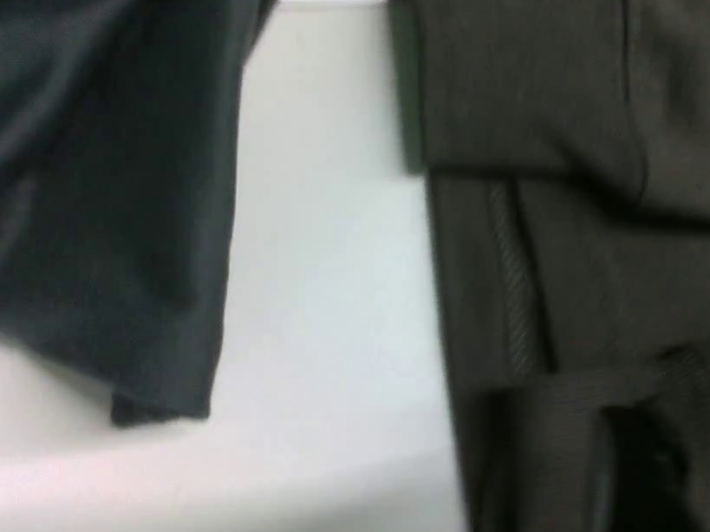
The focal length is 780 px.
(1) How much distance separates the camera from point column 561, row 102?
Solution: 172 mm or so.
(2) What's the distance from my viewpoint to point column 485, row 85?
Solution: Estimated at 171 mm.
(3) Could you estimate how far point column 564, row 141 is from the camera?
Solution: It's roughly 172 mm from the lens.
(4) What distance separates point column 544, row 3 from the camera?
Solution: Depth: 173 mm.
